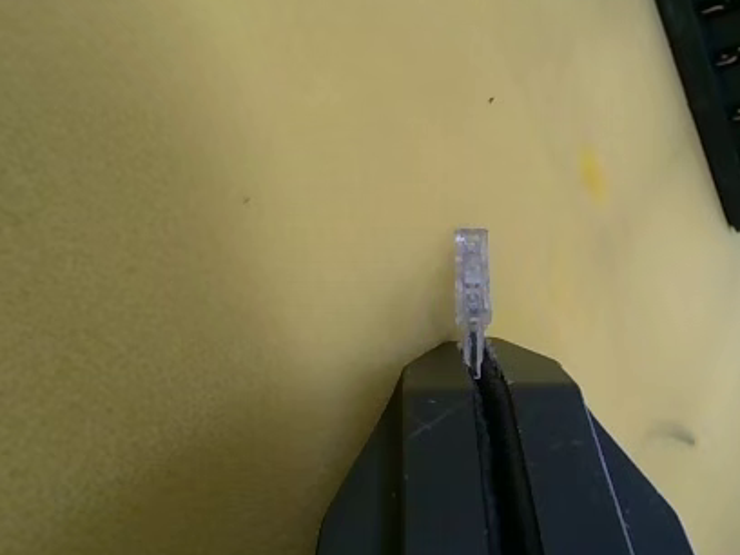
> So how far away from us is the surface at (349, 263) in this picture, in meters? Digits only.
0.085
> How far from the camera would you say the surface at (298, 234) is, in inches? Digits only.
3.2
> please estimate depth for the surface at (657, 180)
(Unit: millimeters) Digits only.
174
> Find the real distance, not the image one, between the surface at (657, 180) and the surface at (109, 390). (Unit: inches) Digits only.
5.9
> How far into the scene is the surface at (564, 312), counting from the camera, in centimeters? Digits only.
12.2
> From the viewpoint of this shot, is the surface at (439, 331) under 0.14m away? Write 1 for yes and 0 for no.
1
